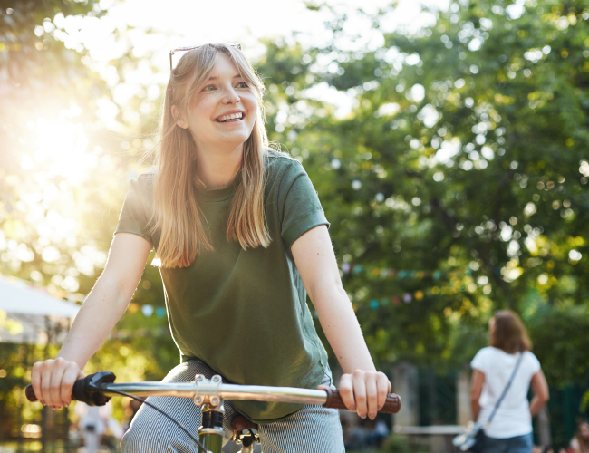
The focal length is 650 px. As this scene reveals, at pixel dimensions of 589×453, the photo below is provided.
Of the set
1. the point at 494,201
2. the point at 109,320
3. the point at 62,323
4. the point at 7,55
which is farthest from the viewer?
the point at 62,323

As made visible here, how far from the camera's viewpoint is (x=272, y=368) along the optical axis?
2.00m

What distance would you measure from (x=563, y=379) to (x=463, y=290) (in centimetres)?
206

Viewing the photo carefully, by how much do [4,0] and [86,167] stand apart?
109 inches

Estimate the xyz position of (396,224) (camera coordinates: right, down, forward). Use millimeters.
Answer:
(1791, -40, 11422)

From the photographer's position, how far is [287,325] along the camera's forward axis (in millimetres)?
2006

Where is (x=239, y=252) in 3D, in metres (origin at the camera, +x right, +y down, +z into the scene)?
(-0.17, 0.08, 2.04)

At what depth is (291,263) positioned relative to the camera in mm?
2084

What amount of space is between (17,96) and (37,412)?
17.4 meters

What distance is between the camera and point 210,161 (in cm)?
219

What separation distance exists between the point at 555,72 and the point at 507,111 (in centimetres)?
87

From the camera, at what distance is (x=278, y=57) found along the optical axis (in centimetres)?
1261

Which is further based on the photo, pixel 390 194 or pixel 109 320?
pixel 390 194

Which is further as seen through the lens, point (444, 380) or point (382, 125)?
point (444, 380)

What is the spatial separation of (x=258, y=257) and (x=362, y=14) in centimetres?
1023

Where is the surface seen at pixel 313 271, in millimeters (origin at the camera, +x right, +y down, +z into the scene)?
(56, 129, 1873)

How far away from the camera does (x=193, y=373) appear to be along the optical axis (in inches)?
80.5

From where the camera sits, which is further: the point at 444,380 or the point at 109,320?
the point at 444,380

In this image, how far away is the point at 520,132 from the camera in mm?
9594

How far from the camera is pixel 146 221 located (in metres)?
2.12

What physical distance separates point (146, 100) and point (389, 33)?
17.1ft

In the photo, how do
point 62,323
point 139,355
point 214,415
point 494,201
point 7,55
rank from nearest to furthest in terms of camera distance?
point 214,415
point 7,55
point 494,201
point 62,323
point 139,355

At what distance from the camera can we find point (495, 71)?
370 inches
